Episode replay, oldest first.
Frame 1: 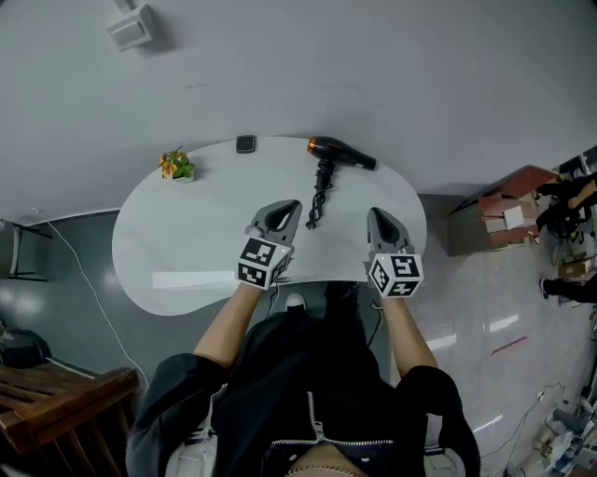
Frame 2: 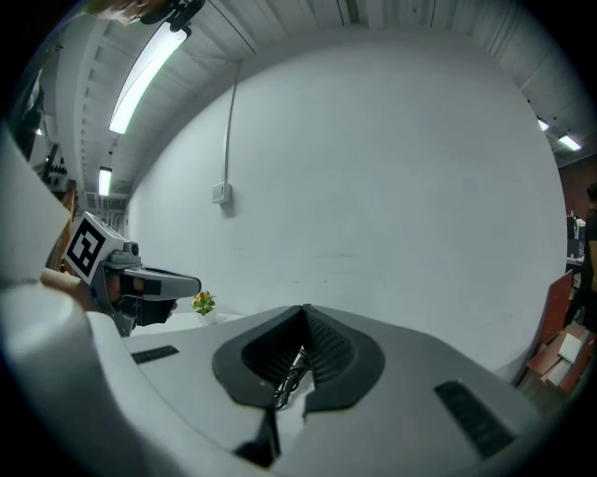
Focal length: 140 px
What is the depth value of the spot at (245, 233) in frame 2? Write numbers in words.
fifty-six centimetres
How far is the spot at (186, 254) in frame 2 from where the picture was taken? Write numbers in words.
seventy-five centimetres
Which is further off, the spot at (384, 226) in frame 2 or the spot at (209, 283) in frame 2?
the spot at (209, 283) in frame 2
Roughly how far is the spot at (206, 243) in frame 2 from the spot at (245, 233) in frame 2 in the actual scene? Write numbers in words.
twenty-nine centimetres
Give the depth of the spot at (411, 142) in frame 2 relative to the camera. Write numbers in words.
thirty-four centimetres
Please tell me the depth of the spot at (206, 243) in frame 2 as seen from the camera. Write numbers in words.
sixty-six centimetres
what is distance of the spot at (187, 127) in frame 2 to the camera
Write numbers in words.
eighty centimetres
